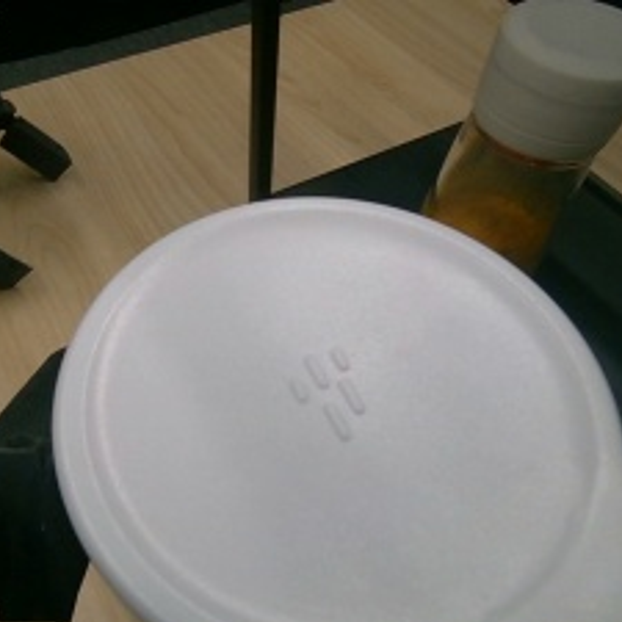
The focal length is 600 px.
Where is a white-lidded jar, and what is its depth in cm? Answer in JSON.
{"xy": [573, 59], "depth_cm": 20.5}
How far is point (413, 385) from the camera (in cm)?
7.4
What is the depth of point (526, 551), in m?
0.062
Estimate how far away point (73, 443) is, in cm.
7.0
